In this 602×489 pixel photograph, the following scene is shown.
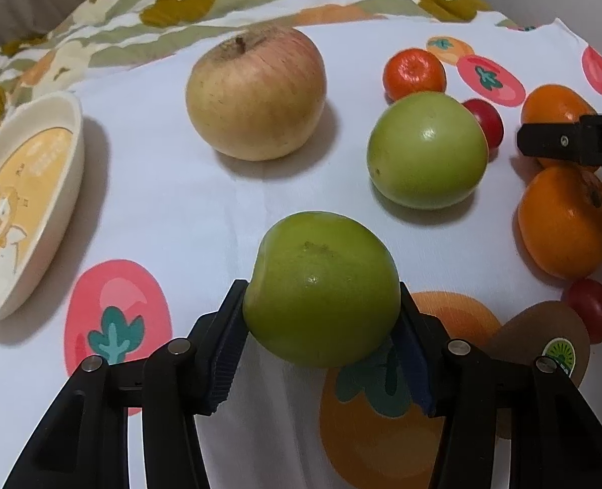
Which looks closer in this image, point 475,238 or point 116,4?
point 475,238

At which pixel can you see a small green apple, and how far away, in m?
(322, 288), 0.082 m

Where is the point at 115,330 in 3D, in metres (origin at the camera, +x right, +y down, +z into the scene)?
(-0.095, 0.047, 0.135)

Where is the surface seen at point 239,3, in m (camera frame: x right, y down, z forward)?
(-0.149, -0.533, 0.534)

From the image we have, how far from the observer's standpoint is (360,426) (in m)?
0.110

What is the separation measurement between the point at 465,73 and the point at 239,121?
17.7cm

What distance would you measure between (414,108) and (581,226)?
3.58 inches

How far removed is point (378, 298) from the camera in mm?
87

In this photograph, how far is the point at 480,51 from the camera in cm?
19.4

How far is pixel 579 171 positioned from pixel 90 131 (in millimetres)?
319

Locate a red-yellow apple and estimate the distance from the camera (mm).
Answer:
(256,94), 115 mm

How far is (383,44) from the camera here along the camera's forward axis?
20.1 cm

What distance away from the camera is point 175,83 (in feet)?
0.666

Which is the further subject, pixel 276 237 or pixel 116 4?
pixel 116 4

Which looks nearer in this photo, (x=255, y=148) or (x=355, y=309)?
(x=355, y=309)

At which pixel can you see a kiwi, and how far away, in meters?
(543, 338), 0.081 meters

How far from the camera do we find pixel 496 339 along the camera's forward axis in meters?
0.097

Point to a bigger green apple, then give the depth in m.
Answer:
(427, 149), 0.110 m

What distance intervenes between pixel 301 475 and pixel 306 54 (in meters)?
0.182

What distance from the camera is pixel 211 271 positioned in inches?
5.65

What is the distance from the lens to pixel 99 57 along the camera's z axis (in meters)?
0.527

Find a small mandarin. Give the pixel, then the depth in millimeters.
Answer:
[412,71], 148 millimeters
